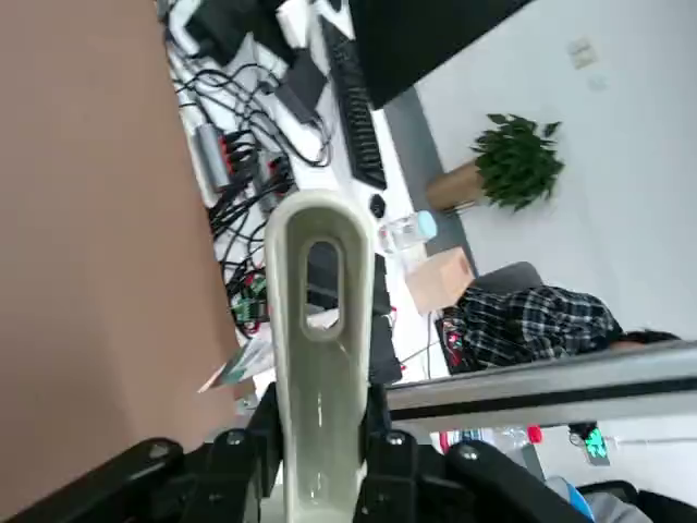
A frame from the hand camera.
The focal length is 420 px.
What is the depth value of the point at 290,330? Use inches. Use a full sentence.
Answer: The point at 290,330 lies at roughly 5 in from the camera.
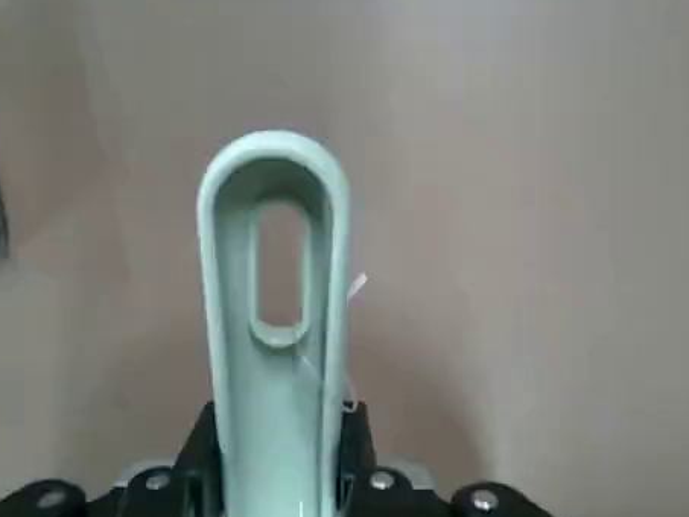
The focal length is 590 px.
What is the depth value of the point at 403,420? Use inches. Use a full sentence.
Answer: The point at 403,420 lies at roughly 12 in from the camera.
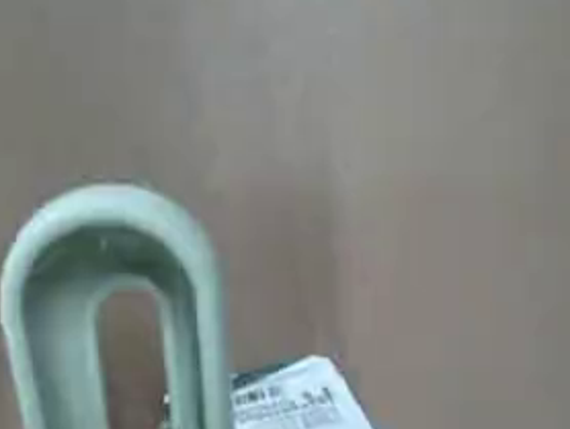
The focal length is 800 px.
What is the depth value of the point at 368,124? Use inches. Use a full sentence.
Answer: The point at 368,124 lies at roughly 8 in from the camera.
